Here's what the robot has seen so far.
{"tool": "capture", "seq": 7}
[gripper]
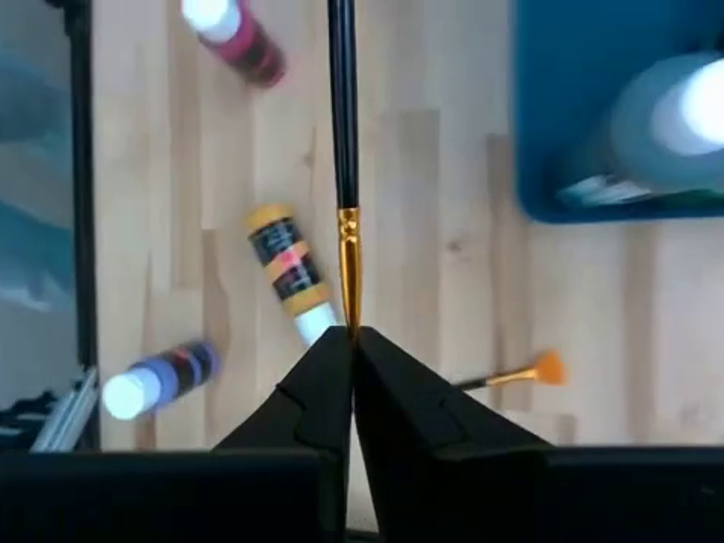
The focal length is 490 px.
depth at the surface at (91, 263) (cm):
38.4
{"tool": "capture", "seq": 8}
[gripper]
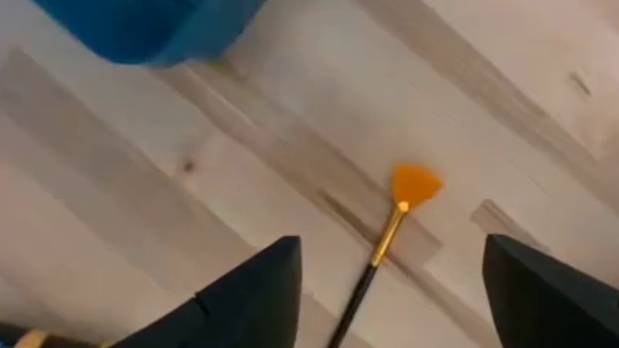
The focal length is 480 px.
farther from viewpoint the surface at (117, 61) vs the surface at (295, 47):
surface at (295, 47)
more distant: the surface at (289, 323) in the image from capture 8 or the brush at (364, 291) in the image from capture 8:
brush at (364, 291) in the image from capture 8
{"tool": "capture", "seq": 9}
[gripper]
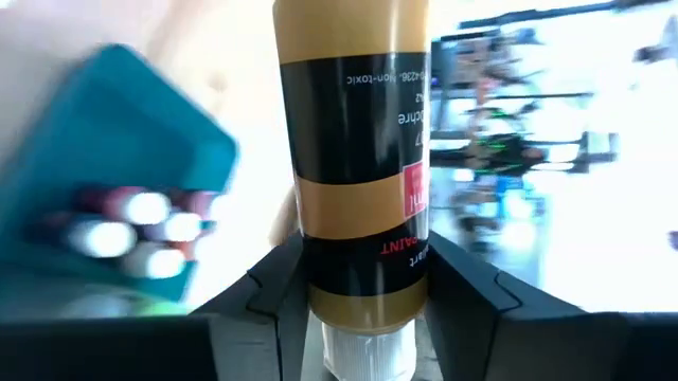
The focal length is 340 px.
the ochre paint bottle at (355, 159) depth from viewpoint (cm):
7.2
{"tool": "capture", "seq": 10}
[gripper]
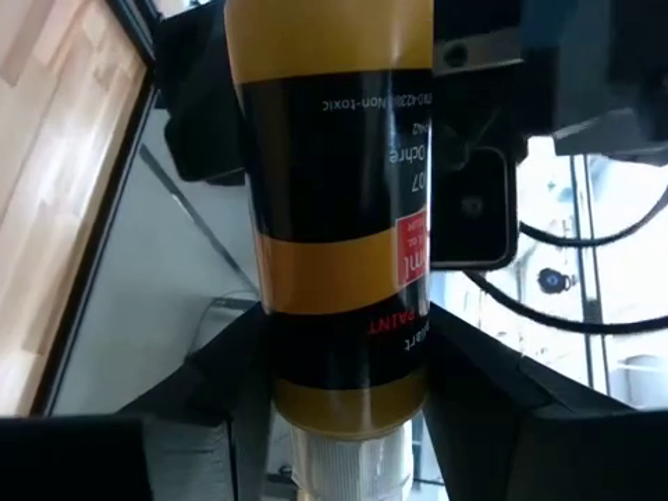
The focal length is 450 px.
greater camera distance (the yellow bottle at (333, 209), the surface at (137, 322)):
surface at (137, 322)
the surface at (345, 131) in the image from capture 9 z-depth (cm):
7.0
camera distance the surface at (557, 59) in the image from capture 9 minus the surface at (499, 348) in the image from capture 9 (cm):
337.5
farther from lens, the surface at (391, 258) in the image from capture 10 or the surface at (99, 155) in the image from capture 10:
surface at (99, 155) in the image from capture 10
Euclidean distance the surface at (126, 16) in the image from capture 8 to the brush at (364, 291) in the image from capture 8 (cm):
15.5
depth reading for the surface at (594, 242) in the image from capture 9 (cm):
322.0
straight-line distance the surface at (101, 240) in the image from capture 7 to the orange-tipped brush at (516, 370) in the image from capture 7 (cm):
33.0
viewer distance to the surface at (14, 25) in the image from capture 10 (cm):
44.5
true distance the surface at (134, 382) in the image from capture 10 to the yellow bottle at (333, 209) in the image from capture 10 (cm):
257.5
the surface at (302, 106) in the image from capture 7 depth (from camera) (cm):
35.0
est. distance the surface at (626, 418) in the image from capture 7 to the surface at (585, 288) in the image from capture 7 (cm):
8.6
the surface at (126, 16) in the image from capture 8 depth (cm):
20.4
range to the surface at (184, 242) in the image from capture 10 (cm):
278.9
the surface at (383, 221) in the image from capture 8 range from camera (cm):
21.4
